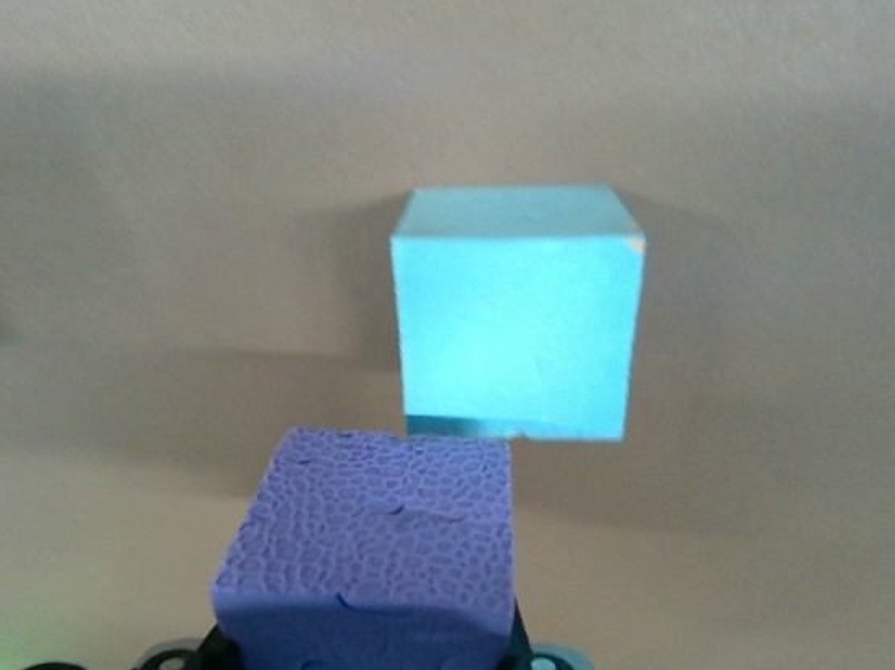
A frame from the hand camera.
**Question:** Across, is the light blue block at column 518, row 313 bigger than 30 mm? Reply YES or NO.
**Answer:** YES

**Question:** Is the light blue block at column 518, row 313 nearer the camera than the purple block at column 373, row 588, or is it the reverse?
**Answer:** Going with the purple block.

